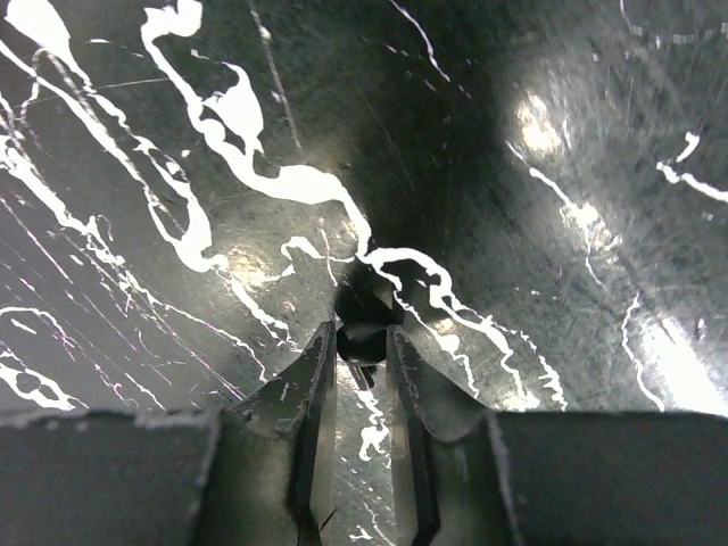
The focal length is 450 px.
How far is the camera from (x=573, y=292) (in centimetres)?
13.5

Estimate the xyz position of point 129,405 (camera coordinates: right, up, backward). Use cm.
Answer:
(-10.8, -5.7, -19.9)

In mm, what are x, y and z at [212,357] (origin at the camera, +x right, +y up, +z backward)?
(-62, -32, -175)

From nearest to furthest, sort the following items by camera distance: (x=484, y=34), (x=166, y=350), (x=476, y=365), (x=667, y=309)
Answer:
(x=484, y=34)
(x=667, y=309)
(x=476, y=365)
(x=166, y=350)

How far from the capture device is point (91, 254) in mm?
162

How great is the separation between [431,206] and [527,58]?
0.146 feet

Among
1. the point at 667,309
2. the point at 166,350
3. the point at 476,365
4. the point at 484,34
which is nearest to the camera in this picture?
the point at 484,34

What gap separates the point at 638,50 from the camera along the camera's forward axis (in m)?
0.103

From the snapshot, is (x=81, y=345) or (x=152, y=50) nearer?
(x=152, y=50)

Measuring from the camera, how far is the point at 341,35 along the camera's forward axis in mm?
113

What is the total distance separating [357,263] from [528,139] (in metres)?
0.062

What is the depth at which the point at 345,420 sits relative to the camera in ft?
0.587

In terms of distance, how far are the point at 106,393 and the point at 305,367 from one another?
14.1 centimetres

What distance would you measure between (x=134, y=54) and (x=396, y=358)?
112 mm

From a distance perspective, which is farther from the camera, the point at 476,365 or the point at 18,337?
the point at 18,337

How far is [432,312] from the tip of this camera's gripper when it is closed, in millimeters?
24

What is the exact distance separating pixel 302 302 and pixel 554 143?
92mm

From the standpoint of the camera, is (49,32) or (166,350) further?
(166,350)

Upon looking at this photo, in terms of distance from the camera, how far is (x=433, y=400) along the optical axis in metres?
0.085

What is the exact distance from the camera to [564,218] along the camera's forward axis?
125 millimetres

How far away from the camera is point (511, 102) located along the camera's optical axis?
113 mm

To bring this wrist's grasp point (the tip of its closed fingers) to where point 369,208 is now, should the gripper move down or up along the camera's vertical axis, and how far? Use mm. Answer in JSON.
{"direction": "up", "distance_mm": 40}

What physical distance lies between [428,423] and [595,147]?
0.087 metres

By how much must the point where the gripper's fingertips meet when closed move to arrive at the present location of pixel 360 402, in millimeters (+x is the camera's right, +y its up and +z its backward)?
(-1, -29, -23)

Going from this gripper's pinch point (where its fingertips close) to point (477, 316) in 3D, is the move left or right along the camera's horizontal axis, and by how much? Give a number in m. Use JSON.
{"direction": "right", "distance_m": 0.037}

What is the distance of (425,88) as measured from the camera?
0.115 metres

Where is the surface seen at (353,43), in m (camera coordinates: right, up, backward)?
(-0.004, 0.060, -0.113)
